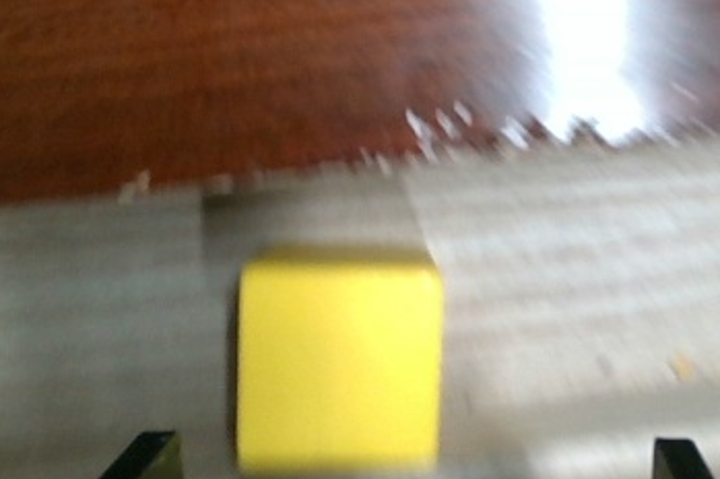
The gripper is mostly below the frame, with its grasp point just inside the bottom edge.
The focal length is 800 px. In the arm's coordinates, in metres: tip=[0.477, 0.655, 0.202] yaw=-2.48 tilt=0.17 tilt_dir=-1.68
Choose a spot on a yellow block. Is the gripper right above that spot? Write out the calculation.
Yellow block: at (337, 323)
Going straight down, the gripper lands at: (415, 397)
Gap right in the image ≈ -0.020 m
Gap up in the image ≈ 0.020 m
Image right, in the arm's axes = (cos(yaw), sin(yaw)) = (cos(-2.48), sin(-2.48)) = (-0.789, -0.614)
Image up, in the arm's axes = (-sin(yaw), cos(yaw)) = (0.614, -0.789)
Move = gap right × image right + gap up × image up = -0.020 × (-0.789, -0.614) + 0.020 × (0.614, -0.789) = (0.028, -0.004) m
Target = tip + move = (0.477, 0.655) + (0.028, -0.004) = (0.505, 0.651) m
Length of the move = √(0.028² + (-0.004)²) = 0.028 m
Lined up (within 0.02 m)? 0.028 ≥ 0.02, so no
